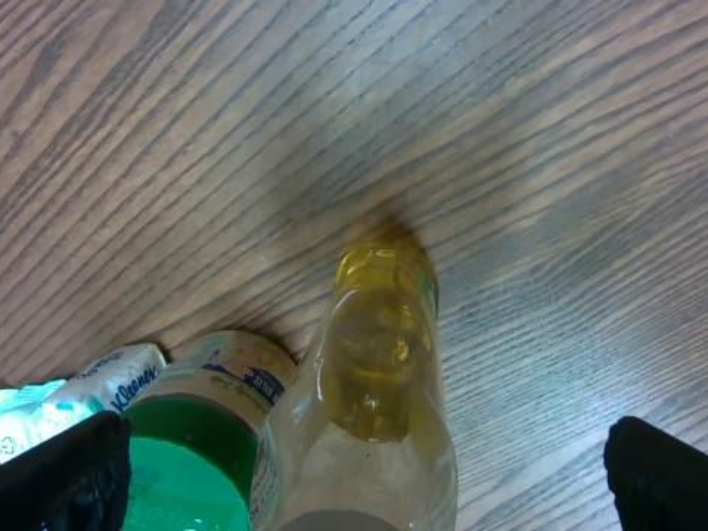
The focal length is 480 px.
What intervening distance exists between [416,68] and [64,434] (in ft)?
0.555

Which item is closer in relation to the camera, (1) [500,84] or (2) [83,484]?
(2) [83,484]

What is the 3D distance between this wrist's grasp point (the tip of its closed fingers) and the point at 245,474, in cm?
8.6

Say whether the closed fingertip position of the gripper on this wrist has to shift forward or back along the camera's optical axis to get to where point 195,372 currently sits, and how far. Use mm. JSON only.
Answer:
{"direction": "forward", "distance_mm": 96}

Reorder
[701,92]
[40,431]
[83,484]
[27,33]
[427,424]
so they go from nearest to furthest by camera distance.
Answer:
[83,484] < [427,424] < [701,92] < [27,33] < [40,431]

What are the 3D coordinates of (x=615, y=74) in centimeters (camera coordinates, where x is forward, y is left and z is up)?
(18.1, -10.3, 7.5)

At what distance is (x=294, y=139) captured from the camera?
20.5 cm

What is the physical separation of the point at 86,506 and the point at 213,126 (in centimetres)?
16.0

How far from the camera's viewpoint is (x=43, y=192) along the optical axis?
0.226 metres

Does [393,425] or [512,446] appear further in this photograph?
[512,446]

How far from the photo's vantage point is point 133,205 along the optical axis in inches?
8.76

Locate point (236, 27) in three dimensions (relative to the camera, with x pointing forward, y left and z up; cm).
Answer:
(19.5, 4.7, 9.6)

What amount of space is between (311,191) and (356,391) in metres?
0.121

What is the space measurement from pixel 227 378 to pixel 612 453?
0.141m

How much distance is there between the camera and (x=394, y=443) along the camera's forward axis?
9.7 cm

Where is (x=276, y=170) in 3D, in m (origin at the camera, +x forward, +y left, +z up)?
(0.209, 0.033, 0.041)

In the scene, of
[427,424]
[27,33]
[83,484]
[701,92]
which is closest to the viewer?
[83,484]

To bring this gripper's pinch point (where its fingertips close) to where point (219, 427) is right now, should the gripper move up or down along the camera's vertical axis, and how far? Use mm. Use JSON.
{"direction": "down", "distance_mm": 21}

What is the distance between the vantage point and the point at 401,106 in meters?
0.195

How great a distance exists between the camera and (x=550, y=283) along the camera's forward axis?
8.21 inches

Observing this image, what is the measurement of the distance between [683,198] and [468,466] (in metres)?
0.161

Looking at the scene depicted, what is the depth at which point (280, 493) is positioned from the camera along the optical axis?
0.088m

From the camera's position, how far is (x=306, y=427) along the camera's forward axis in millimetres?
100

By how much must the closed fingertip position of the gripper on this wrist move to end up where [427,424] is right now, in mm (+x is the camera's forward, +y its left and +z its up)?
(11, -11, -1)

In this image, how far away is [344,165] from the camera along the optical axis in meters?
0.205

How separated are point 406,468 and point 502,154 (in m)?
0.143

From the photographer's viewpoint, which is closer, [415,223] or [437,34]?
[437,34]
